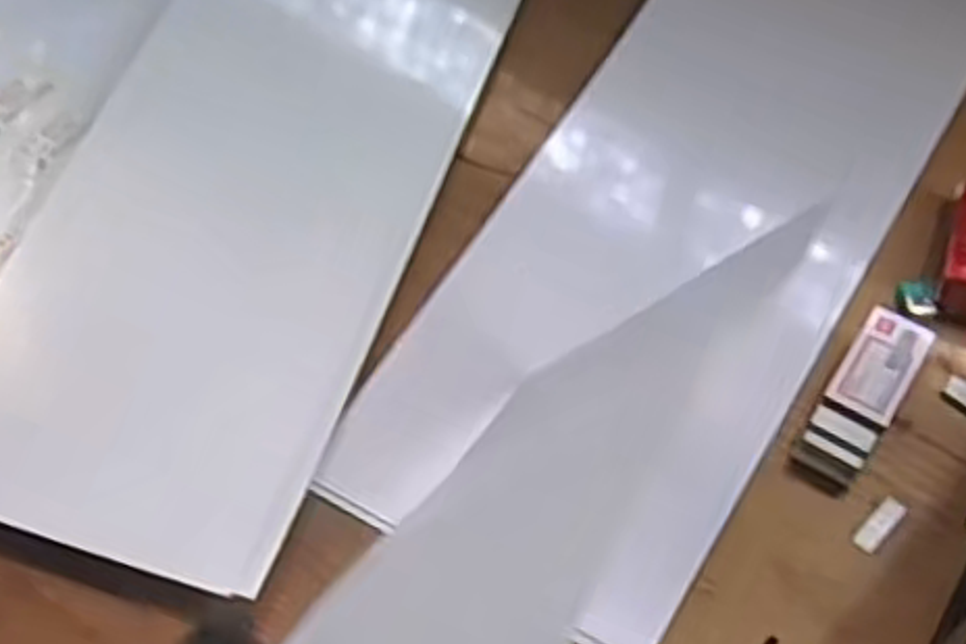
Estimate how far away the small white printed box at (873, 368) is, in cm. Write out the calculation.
Endpoints: (908, 318), (852, 417)
Real size ≈ 6.4 cm
Size in pixels = √((908 - 852)² + (417 - 318)²) = 114 px
Focal length ≈ 1220 px
Distance from the camera = focal length × real size / size in pixels = 1220 × 6.4 / 114 = 68.5 cm
